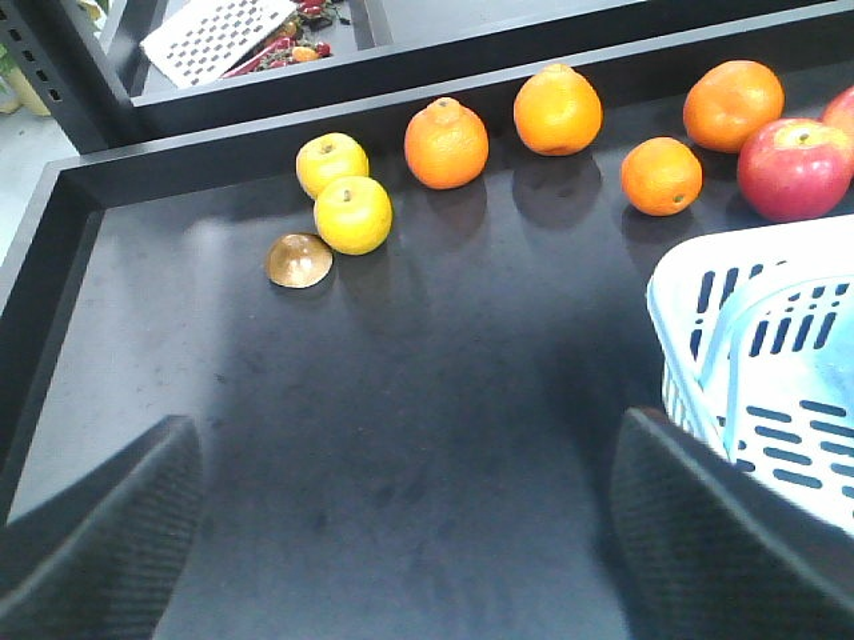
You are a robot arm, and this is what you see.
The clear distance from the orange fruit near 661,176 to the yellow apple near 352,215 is 228 mm.
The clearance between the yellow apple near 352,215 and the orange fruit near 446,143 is 54 mm.
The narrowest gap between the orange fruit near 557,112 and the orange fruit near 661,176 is 64 mm.
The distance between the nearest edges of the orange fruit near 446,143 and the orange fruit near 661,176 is 139 mm.
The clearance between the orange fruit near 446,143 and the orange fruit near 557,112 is 33 mm.
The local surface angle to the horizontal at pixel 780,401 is 9°.
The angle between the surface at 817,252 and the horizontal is 83°.
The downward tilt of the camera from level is 52°.
